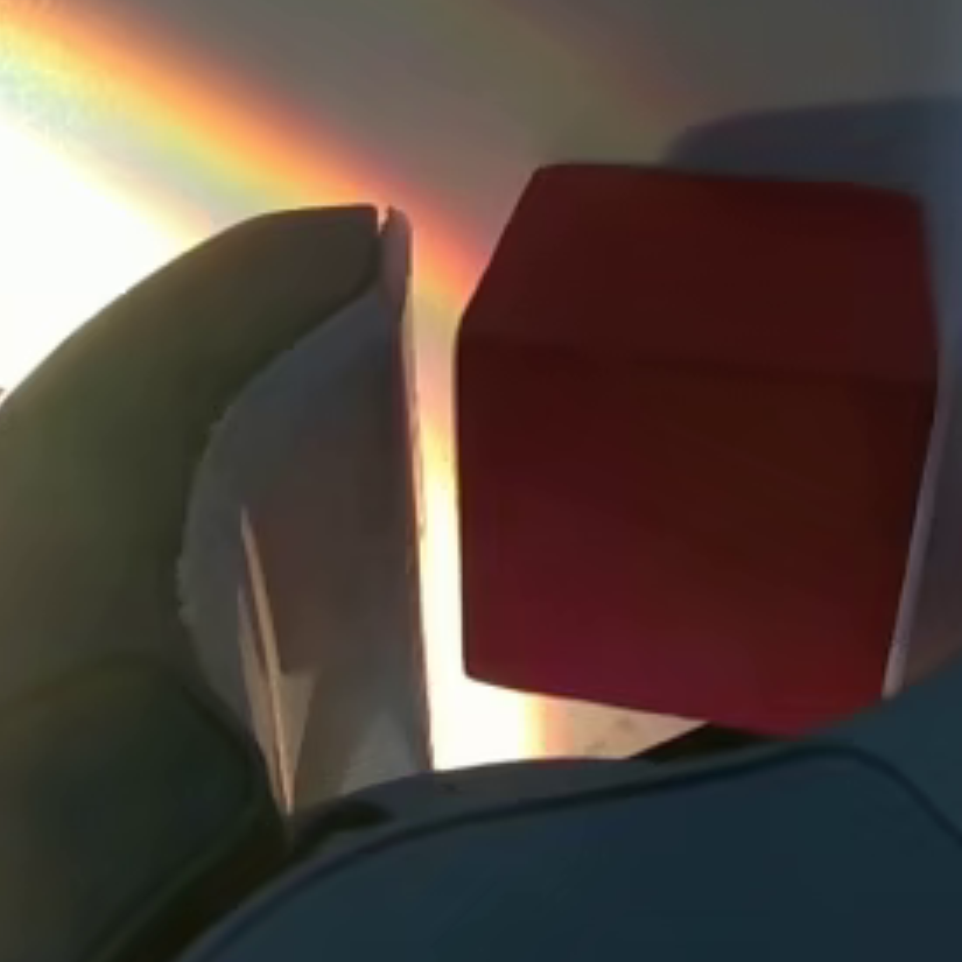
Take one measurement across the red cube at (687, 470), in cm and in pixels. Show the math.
Real size ≈ 5.3 cm
Edges: (668, 713), (712, 176)
Size in pixels = sqrt((712 - 668)^2 + (713 - 176)^2) = 539 px
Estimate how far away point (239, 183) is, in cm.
15.8
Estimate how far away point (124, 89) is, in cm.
15.6
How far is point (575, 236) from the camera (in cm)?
12.8
